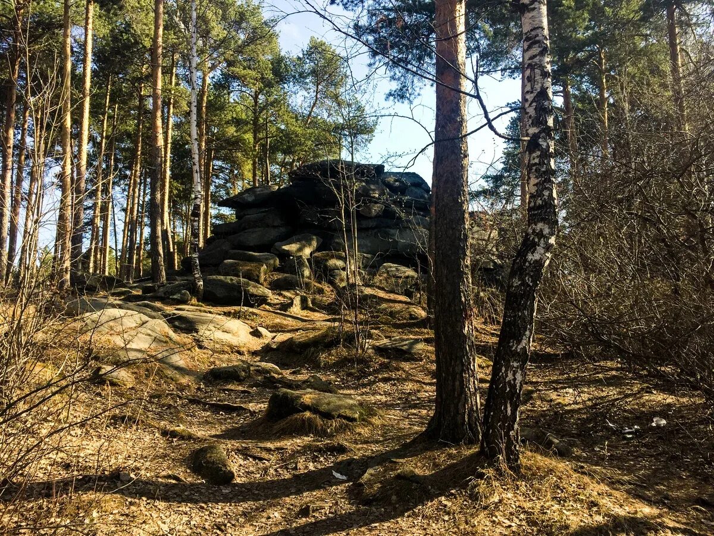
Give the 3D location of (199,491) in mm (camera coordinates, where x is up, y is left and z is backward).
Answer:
(-2004, 1421, -4383)

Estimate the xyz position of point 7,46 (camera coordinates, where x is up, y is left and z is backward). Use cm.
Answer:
(635, 1004, -1400)

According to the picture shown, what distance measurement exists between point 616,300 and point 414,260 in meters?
14.4

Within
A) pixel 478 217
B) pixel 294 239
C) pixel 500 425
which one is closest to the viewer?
pixel 500 425

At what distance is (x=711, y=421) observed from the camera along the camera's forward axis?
189 inches

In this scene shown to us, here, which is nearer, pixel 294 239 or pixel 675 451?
pixel 675 451

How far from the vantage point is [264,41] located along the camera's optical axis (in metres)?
17.4

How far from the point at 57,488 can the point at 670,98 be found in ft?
28.1

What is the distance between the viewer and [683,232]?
553cm

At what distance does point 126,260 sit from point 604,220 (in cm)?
2579

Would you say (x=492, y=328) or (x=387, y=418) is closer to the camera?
(x=387, y=418)

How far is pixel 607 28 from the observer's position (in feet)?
46.4

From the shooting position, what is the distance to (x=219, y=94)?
22781 mm

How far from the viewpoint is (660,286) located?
213 inches

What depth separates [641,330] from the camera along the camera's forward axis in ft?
17.2

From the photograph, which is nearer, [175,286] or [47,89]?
[47,89]

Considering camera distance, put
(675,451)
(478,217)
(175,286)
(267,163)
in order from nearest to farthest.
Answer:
1. (675,451)
2. (478,217)
3. (175,286)
4. (267,163)

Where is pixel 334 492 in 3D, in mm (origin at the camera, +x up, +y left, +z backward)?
(-2019, 206, -4379)

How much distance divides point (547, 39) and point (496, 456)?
3.55 m

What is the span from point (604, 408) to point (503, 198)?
5125 mm

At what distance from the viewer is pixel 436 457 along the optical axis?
14.9ft

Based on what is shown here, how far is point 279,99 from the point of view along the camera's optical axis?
2364 centimetres

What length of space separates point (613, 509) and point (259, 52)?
63.7 feet
